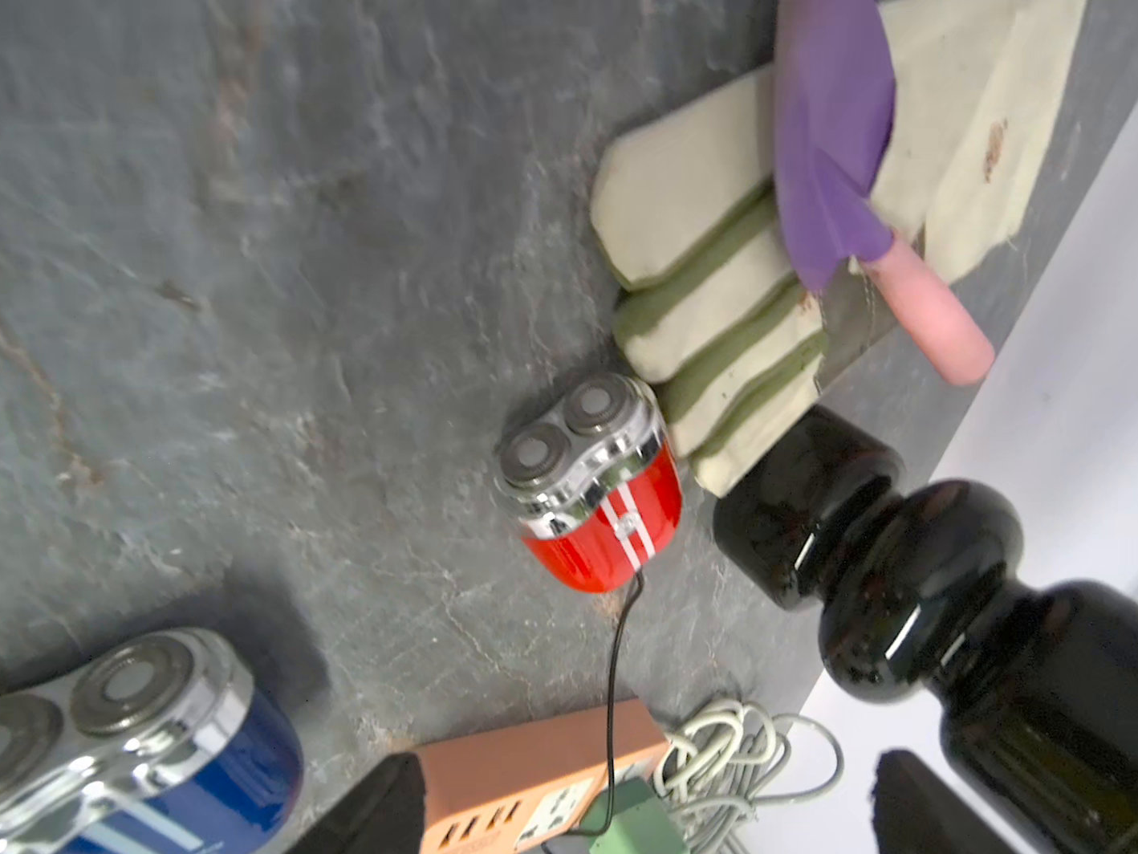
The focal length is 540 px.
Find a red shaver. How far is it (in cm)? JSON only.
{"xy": [593, 492], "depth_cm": 15.4}
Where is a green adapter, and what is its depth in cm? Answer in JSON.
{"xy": [636, 843], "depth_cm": 26.8}
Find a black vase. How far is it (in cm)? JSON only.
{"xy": [944, 600], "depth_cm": 20.3}
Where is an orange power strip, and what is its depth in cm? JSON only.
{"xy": [519, 774], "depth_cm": 23.2}
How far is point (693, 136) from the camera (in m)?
0.144
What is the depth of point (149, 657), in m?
0.118
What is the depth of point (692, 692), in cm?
38.6
